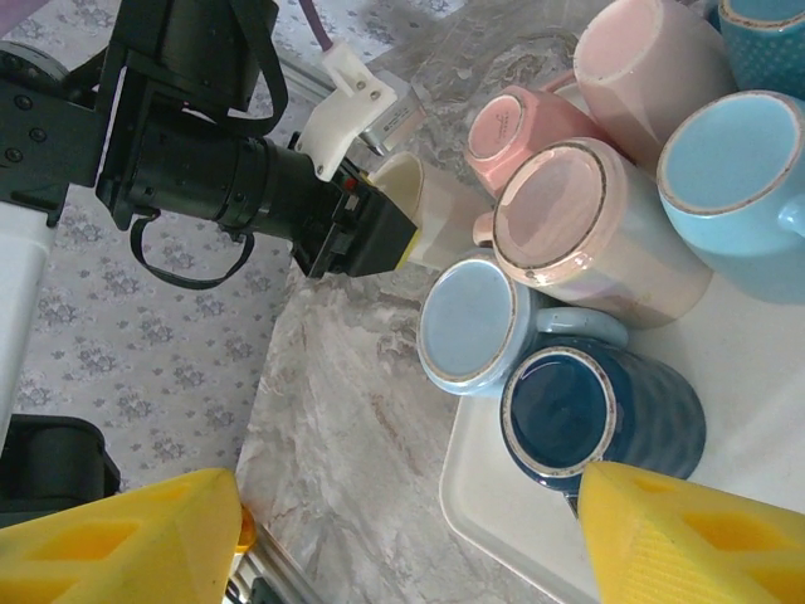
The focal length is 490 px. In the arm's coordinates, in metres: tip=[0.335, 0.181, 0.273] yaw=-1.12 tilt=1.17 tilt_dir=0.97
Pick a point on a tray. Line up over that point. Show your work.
Tray: at (738, 346)
Where the gripper would land: (803, 524)
Offset right in the picture ~ 0.001 m
Offset up in the picture ~ 0.092 m
Picture right, in the arm's axes = (cos(yaw), sin(yaw)) = (cos(-1.12), sin(-1.12)) = (0.436, -0.900)
Picture up, in the arm's axes = (-sin(yaw), cos(yaw)) = (0.900, 0.436)
Move = offset right * picture right + offset up * picture up = 0.001 * (0.436, -0.900) + 0.092 * (0.900, 0.436) = (0.083, 0.039) m
Goal = tip + move = (0.335, 0.181) + (0.083, 0.039) = (0.418, 0.220) m
Length of the move = sqrt(0.083**2 + 0.039**2) = 0.092 m
Lined up before moving (within 0.02 m)? 0.092 >= 0.02, so no
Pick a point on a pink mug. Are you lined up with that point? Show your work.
Pink mug: at (521, 120)
Where the gripper would land: (803, 524)
Offset right in the picture ~ -0.041 m
Offset up in the picture ~ 0.228 m
Picture right, in the arm's axes = (cos(yaw), sin(yaw)) = (cos(-1.12), sin(-1.12)) = (0.436, -0.900)
Picture up, in the arm's axes = (-sin(yaw), cos(yaw)) = (0.900, 0.436)
Move = offset right * picture right + offset up * picture up = -0.041 * (0.436, -0.900) + 0.228 * (0.900, 0.436) = (0.187, 0.136) m
Goal = tip + move = (0.335, 0.181) + (0.187, 0.136) = (0.522, 0.317) m
Length of the move = sqrt(0.187**2 + 0.136**2) = 0.231 m
Lined up (within 0.02 m)? 0.231 >= 0.02, so no
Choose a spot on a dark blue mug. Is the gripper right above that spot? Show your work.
Dark blue mug: at (585, 402)
Where the gripper would land: (803, 524)
Offset right in the picture ~ -0.055 m
Offset up in the picture ~ 0.059 m
Picture right, in the arm's axes = (cos(yaw), sin(yaw)) = (cos(-1.12), sin(-1.12)) = (0.436, -0.900)
Picture up, in the arm's axes = (-sin(yaw), cos(yaw)) = (0.900, 0.436)
Move = offset right * picture right + offset up * picture up = -0.055 * (0.436, -0.900) + 0.059 * (0.900, 0.436) = (0.029, 0.075) m
Goal = tip + move = (0.335, 0.181) + (0.029, 0.075) = (0.364, 0.256) m
Length of the move = sqrt(0.029**2 + 0.075**2) = 0.080 m
Lined up (within 0.02 m)? 0.080 >= 0.02, so no
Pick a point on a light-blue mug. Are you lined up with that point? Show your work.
Light-blue mug: at (731, 173)
Where the gripper would land: (803, 524)
Offset right in the picture ~ 0.045 m (as if seen from straight overhead; perspective puts the point's pixel left of the landing spot)
Offset up in the picture ~ 0.130 m
Picture right, in the arm's axes = (cos(yaw), sin(yaw)) = (cos(-1.12), sin(-1.12)) = (0.436, -0.900)
Picture up, in the arm's axes = (-sin(yaw), cos(yaw)) = (0.900, 0.436)
Move = offset right * picture right + offset up * picture up = 0.045 * (0.436, -0.900) + 0.130 * (0.900, 0.436) = (0.137, 0.016) m
Goal = tip + move = (0.335, 0.181) + (0.137, 0.016) = (0.472, 0.197) m
Length of the move = sqrt(0.137**2 + 0.016**2) = 0.138 m
Lined up (within 0.02 m)? 0.138 >= 0.02, so no
